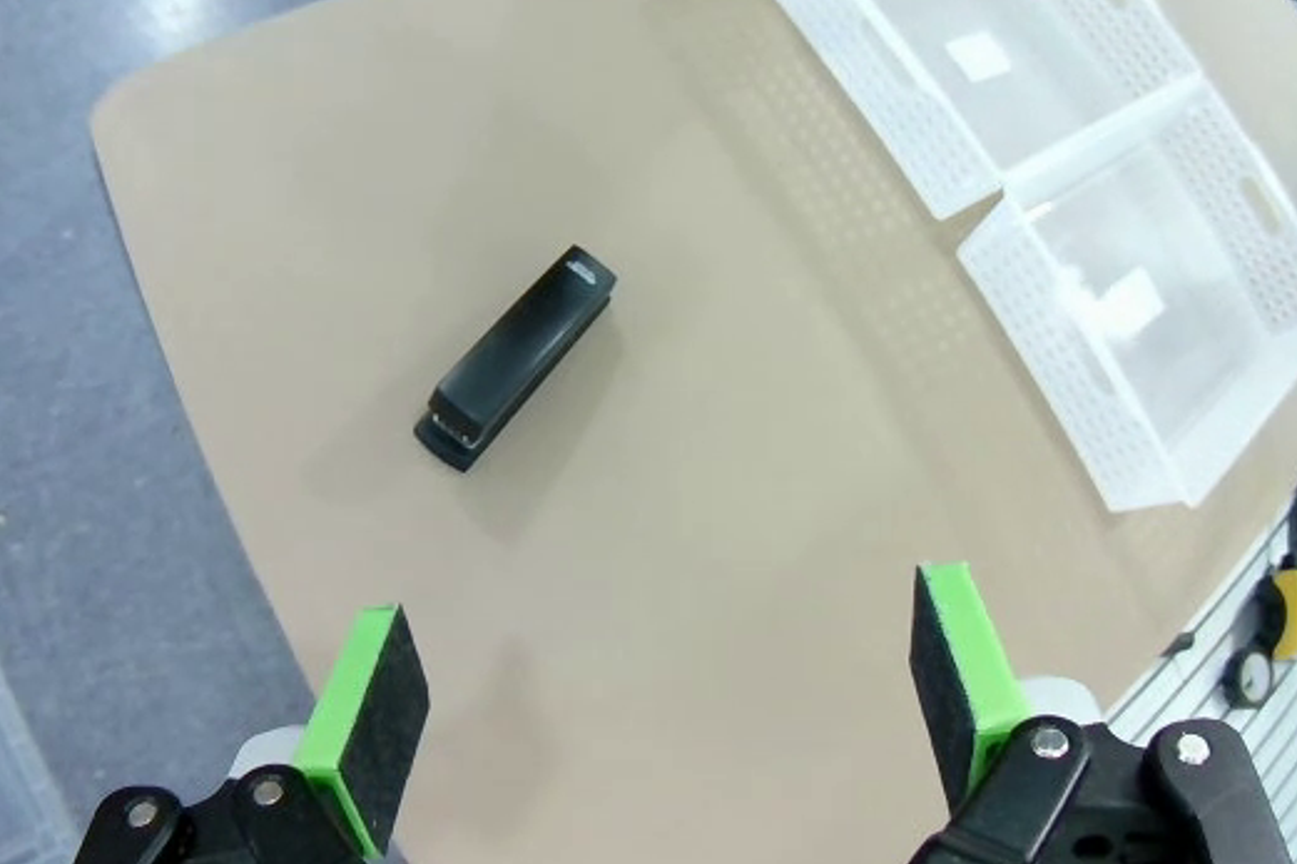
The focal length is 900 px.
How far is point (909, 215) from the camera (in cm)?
53.1
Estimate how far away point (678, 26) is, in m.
0.55
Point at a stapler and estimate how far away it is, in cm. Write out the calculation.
Pixel: (516, 357)
Edge pixels: (431, 452), (595, 259)
Span in pixels = √((595 - 431)² + (452 - 259)²) = 253 px
Actual span ≈ 12.0 cm
Depth = focal length × actual span / span in pixels = 900 × 12.0 / 253 = 42.7 cm
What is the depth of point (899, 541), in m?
0.46
